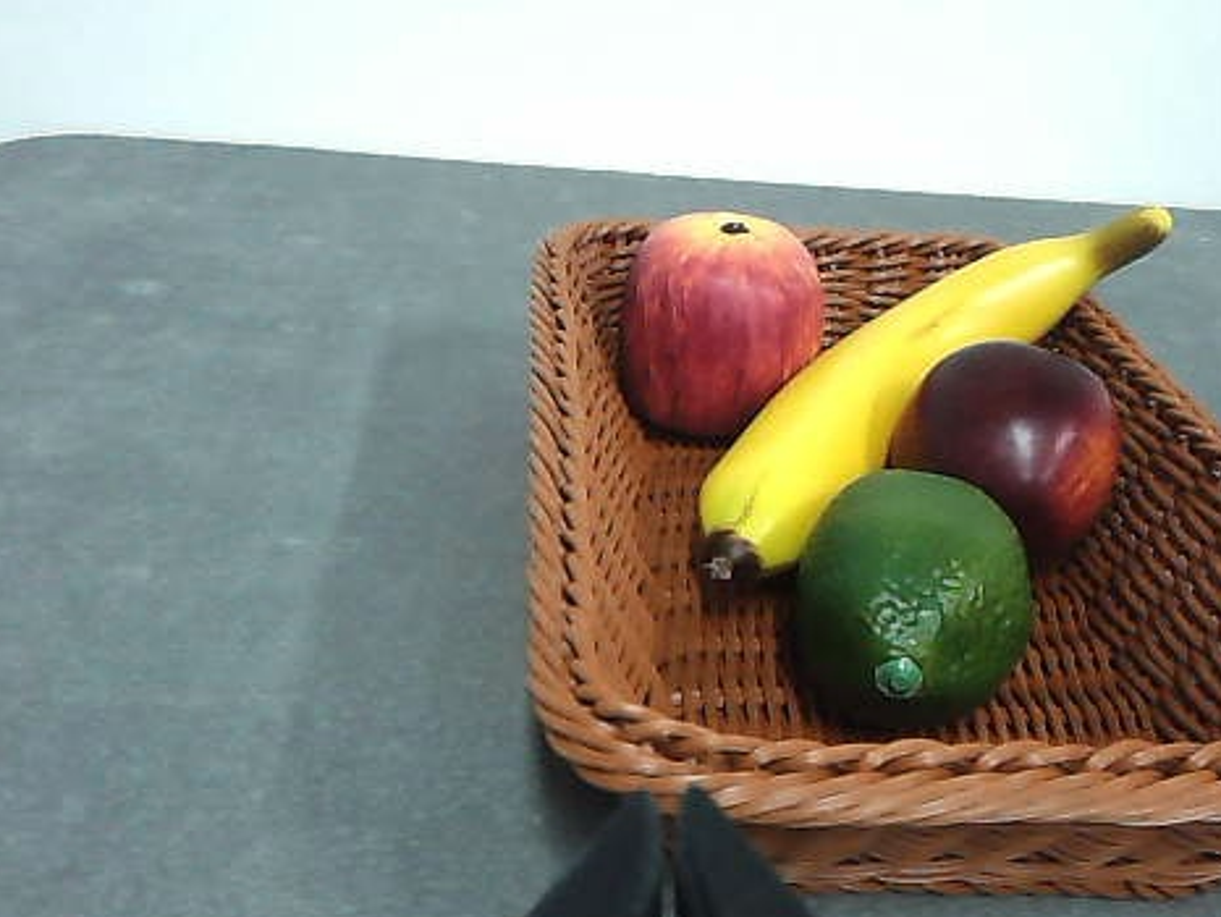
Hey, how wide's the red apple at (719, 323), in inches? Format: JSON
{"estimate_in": 2.6}
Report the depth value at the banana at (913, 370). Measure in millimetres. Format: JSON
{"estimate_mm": 372}
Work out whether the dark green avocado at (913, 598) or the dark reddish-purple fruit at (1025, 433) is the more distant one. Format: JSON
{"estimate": "dark reddish-purple fruit"}
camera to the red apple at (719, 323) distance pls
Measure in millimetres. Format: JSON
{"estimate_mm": 374}
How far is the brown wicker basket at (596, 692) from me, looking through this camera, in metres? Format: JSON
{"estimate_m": 0.217}
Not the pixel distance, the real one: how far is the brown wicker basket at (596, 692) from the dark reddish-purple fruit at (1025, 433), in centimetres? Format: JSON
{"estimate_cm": 16.6}
